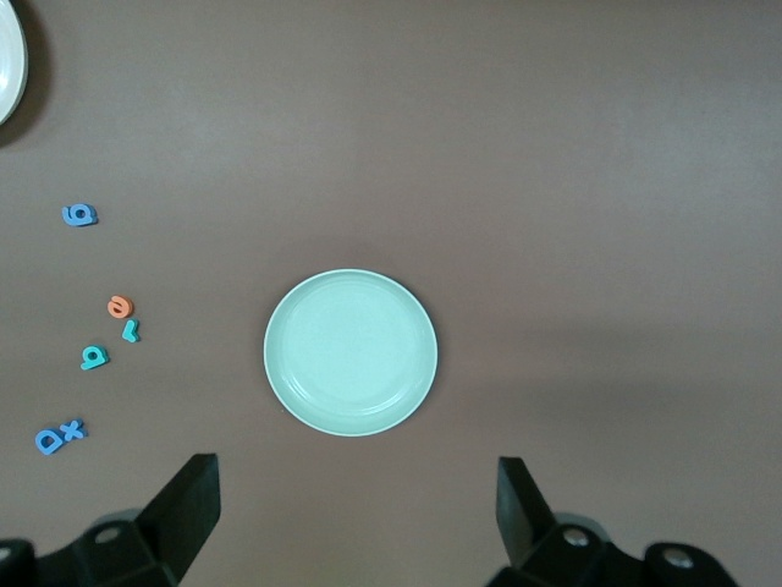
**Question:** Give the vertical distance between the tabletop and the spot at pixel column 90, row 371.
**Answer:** 0.0 inches

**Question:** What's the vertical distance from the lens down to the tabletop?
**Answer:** 21.4 inches

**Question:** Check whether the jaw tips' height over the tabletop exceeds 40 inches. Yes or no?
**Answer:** no

